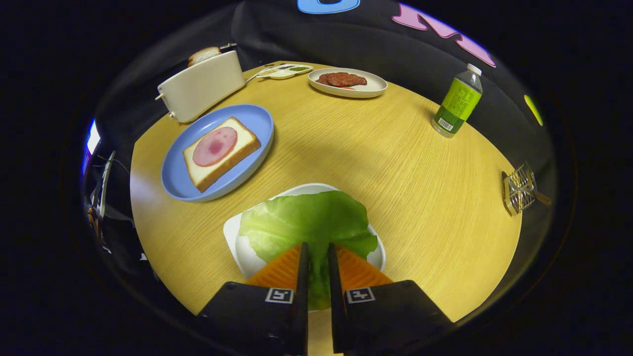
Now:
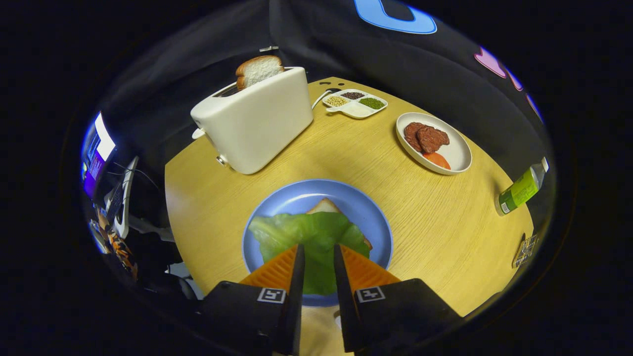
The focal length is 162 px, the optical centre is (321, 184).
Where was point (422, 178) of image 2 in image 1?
[327, 103]
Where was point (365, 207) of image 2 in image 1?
[258, 120]
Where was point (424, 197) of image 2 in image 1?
[326, 114]
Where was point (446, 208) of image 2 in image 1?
[355, 121]
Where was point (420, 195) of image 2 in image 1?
[322, 113]
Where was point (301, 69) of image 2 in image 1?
[232, 50]
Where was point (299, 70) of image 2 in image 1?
[230, 51]
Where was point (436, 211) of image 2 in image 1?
[341, 122]
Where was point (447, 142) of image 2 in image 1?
[365, 82]
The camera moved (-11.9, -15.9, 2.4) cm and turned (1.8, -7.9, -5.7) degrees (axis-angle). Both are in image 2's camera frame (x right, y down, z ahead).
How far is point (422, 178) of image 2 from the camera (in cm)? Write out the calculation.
Match in image 1: (327, 103)
Lens distortion: too large to triangulate
Estimated depth ≈ 26.3 cm
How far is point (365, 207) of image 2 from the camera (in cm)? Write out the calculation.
Match in image 1: (258, 120)
Lens distortion: too large to triangulate
Estimated depth ≈ 22.3 cm
